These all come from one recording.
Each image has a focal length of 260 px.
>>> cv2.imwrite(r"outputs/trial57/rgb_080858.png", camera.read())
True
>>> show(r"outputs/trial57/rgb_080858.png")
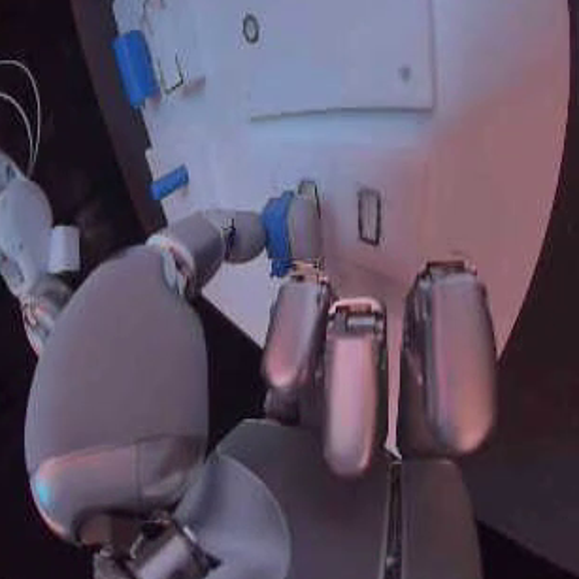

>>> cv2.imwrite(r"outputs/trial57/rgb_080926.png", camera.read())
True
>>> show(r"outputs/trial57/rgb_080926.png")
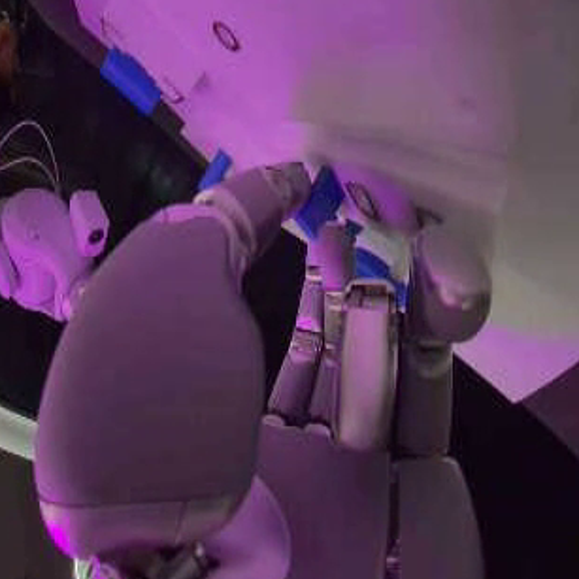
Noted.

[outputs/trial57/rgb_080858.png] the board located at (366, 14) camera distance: 73 millimeters
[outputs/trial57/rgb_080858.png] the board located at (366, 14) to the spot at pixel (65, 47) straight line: 689 millimeters
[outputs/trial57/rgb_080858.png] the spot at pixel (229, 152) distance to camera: 176 millimeters
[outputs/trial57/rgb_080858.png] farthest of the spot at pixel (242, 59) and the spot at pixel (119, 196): the spot at pixel (119, 196)
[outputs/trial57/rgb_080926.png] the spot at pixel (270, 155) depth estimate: 167 millimeters
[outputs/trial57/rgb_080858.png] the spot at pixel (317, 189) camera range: 137 millimeters
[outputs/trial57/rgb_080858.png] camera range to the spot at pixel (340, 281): 158 millimeters
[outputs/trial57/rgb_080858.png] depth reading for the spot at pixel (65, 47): 321 millimeters
